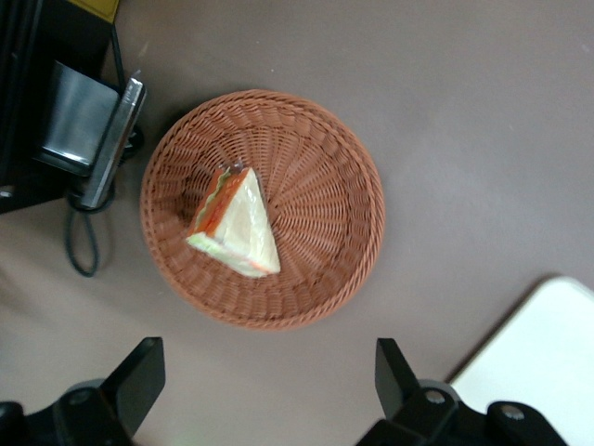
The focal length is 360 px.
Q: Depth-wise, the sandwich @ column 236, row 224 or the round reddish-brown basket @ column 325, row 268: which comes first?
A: the sandwich
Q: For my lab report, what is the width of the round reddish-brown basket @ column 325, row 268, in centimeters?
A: 28.9 centimeters
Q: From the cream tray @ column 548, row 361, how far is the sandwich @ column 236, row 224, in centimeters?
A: 48.8 centimeters
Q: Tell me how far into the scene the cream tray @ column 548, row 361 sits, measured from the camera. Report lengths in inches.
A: 20.4 inches
